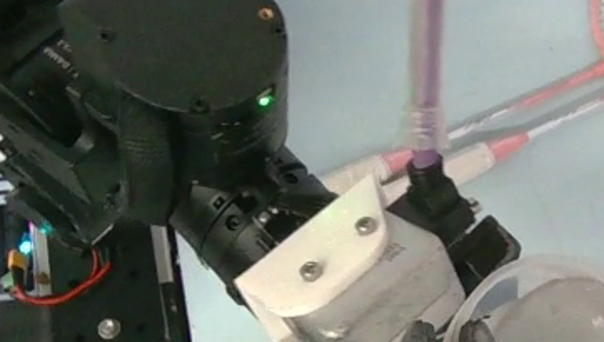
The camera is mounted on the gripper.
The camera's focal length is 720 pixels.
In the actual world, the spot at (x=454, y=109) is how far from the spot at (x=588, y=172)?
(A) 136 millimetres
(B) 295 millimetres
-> A
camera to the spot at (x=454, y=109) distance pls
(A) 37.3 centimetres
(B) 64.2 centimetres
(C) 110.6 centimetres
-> B
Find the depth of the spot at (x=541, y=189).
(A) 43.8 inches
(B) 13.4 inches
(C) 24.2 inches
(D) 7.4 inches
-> C
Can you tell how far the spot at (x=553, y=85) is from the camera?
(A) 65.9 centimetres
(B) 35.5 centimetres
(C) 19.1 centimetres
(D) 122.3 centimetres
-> A
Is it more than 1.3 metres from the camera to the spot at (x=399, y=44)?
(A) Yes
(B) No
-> B
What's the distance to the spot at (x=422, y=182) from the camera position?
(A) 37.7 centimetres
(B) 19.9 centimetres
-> B
